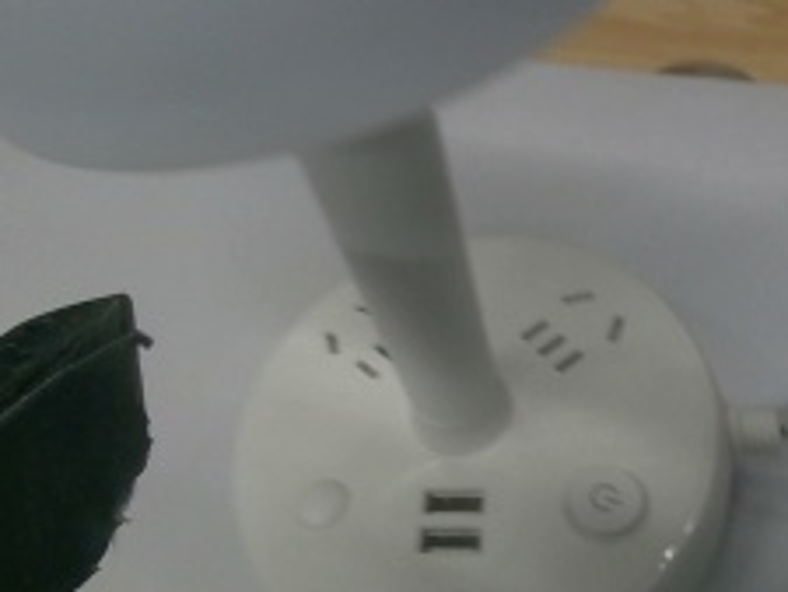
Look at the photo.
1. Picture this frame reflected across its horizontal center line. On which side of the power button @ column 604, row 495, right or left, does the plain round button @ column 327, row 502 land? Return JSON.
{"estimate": "left"}
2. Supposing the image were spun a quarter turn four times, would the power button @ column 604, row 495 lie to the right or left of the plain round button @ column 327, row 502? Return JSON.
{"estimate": "right"}
